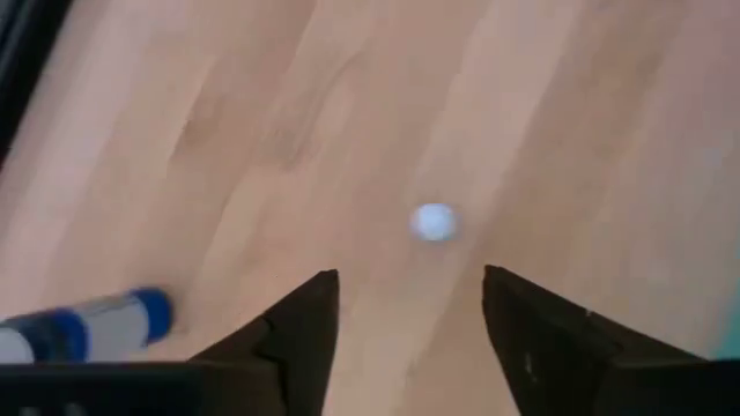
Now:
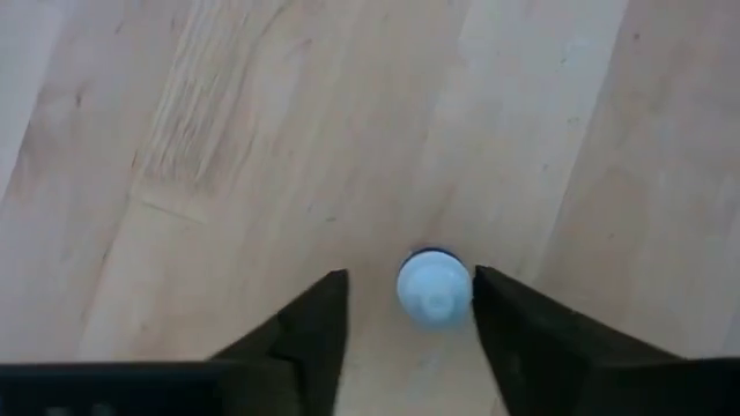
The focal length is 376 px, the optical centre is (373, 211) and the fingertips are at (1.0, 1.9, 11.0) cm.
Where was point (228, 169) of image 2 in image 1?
[309, 154]
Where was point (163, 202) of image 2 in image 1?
[268, 172]
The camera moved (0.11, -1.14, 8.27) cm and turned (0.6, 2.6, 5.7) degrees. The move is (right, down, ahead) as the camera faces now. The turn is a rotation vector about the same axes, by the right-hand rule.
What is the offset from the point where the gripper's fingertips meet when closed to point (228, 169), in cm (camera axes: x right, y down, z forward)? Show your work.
Match in image 1: (309, 154)
Lens distortion: small
Corrected for the turn = (309, 154) rotated by (-0.6, -2.6, -5.7) degrees = (286, 165)
Parallax in x = 286 - 228 = 58 px
Pixels from centre = 286 - 373 = -87 px
Depth = (focal length * move right - pixels from centre * move ahead) / parallax = (376 * 0.11 - (-87) * 8.27) / 58 = (41.36 - (-719.49)) / 58 = 760.85 / 58 = 13.1 cm
Right of the camera = (x - centre x) * depth / focal length = (228 - 373) * 13.1 / 376 = -5.1 cm
Down from the camera = (y - centre y) * depth / focal length = (169 - 211) * 13.1 / 376 = -1.5 cm
Offset = (right, down, depth) - fingertips = (-5.1, -1.5, 13.1) - (1.0, 1.9, 11.0) = (-6.1, -3.4, 2.1) cm
Between the fingers? no
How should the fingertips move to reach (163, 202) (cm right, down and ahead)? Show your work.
Match in image 1: (268, 172)
Lens distortion: small
Corrected for the turn = (268, 172) rotated by (-0.6, -2.6, -5.7) degrees = (246, 187)
Parallax in x = 246 - 163 = 83 px
Pixels from centre = 246 - 373 = -127 px
Depth = (focal length * move right - pixels from centre * move ahead) / parallax = (376 * 0.11 - (-127) * 8.27) / 83 = (41.36 - (-1050.29)) / 83 = 1091.65 / 83 = 13.2 cm
Right of the camera = (x - centre x) * depth / focal length = (163 - 373) * 13.2 / 376 = -7.4 cm
Down from the camera = (y - centre y) * depth / focal length = (202 - 211) * 13.2 / 376 = -0.3 cm
Offset = (right, down, depth) - fingertips = (-7.4, -0.3, 13.2) - (1.0, 1.9, 11.0) = (-8.4, -2.2, 2.2) cm
Between the fingers? no
